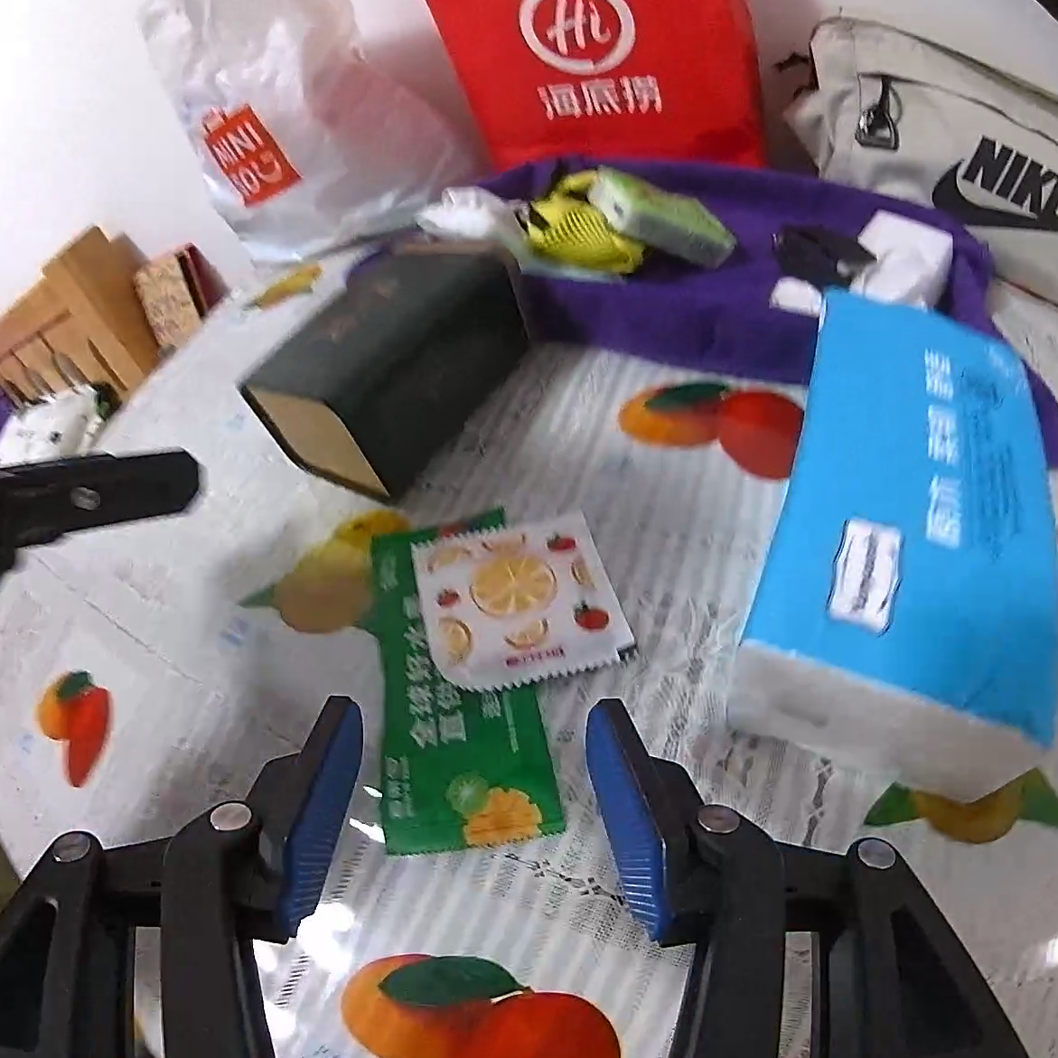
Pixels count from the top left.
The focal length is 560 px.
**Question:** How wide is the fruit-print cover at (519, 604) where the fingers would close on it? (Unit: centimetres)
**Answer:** roughly 6.4cm

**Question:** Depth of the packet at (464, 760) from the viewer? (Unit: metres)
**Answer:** roughly 0.162m

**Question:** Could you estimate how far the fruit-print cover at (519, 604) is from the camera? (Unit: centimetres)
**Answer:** roughly 18.6cm

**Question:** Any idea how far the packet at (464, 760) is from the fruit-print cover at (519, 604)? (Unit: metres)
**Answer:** roughly 0.055m

